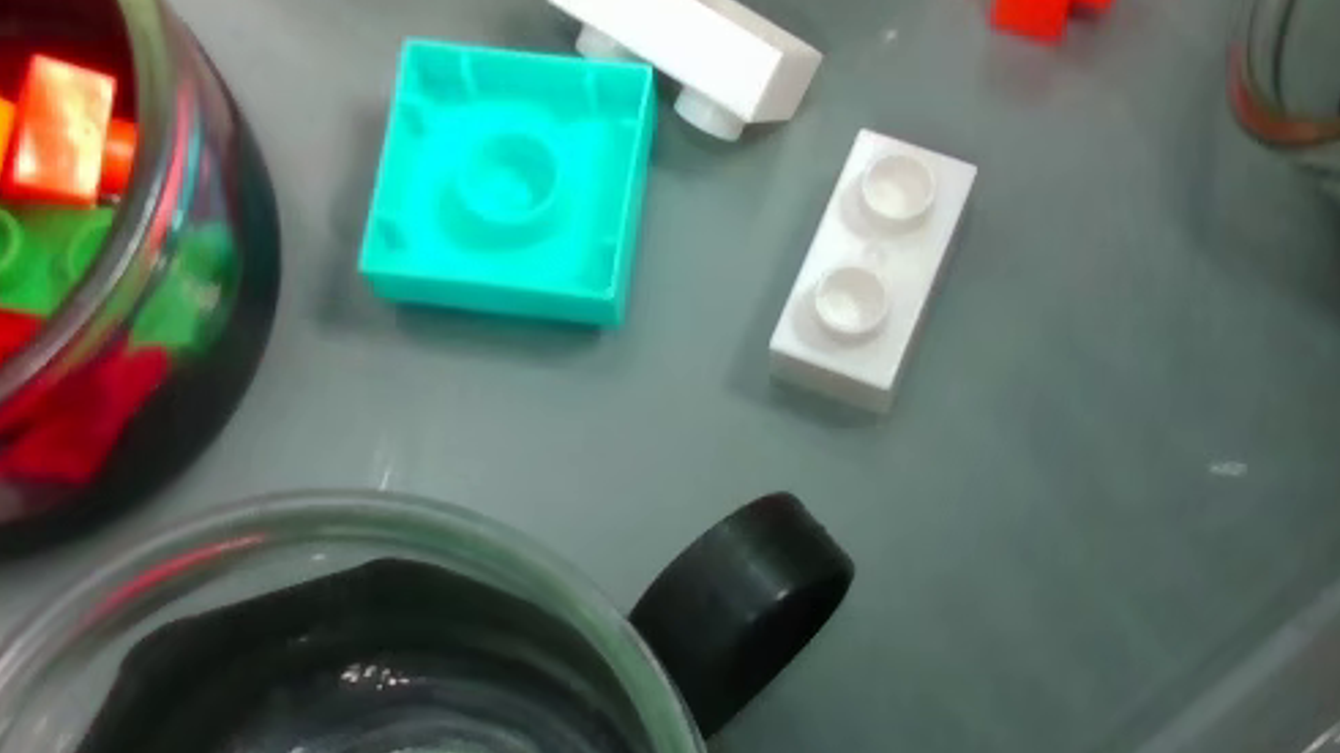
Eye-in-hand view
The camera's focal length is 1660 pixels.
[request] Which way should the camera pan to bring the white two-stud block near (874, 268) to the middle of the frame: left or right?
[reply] right
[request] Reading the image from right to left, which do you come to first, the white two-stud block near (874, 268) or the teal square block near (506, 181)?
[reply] the white two-stud block
